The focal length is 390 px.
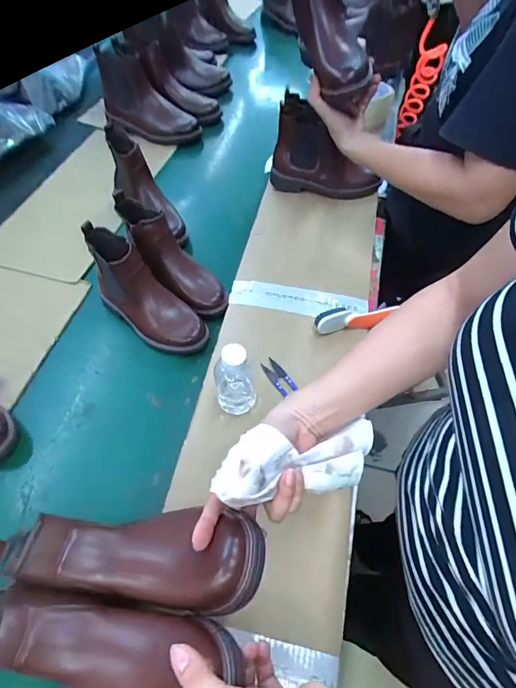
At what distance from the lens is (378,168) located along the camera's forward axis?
60.0 centimetres

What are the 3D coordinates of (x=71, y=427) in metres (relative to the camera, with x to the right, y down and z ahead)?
(-0.293, 0.131, 0.608)

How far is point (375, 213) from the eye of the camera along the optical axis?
2.714ft

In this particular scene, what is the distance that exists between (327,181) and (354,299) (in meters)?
0.292

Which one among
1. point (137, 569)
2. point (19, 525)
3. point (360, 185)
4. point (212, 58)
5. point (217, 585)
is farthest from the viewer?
point (212, 58)

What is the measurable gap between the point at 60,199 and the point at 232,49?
0.841 m

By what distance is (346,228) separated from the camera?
2.653 feet

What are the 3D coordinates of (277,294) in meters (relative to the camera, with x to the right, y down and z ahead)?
(0.035, -0.088, 0.696)

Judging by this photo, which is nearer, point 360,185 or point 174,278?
point 174,278

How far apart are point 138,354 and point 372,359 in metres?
0.429

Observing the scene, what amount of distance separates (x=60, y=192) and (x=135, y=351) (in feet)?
1.160

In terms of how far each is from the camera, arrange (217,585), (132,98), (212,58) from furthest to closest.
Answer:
(212,58) > (132,98) > (217,585)

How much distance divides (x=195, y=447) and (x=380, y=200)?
0.639 meters

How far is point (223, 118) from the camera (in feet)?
3.433

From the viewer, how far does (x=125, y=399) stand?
0.631 m

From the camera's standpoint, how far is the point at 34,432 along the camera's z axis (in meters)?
0.604

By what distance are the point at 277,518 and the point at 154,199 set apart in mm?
651

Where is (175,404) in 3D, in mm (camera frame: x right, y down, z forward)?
(-134, 99, 628)

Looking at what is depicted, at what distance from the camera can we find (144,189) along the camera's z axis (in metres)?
0.754

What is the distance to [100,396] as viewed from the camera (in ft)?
2.076

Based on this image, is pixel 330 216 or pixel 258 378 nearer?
pixel 258 378

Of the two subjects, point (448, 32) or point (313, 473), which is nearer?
point (313, 473)

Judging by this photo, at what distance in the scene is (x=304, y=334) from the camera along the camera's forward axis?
2.206 ft
